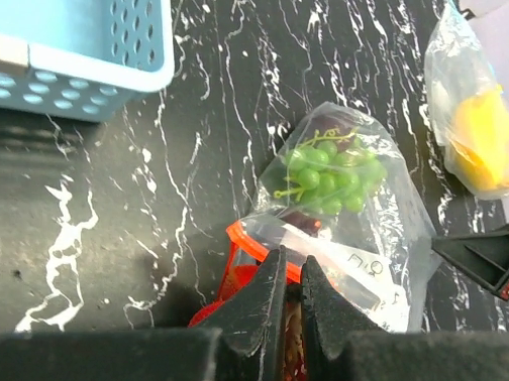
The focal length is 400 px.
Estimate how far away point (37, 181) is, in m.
0.227
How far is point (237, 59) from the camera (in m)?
0.352
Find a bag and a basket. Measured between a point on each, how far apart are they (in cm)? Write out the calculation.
Bag: pixel (471, 119), depth ~ 56.7 cm
Basket: pixel (78, 43), depth ~ 25.5 cm
Difference in the image plane ~ 39.3 cm
Depth difference = 56.7 - 25.5 = 31.2 cm
Total distance = sqrt(difference in the image plane**2 + depth difference**2) = sqrt(39.3**2 + 31.2**2) = 50.2 cm
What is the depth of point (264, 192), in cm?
33.6
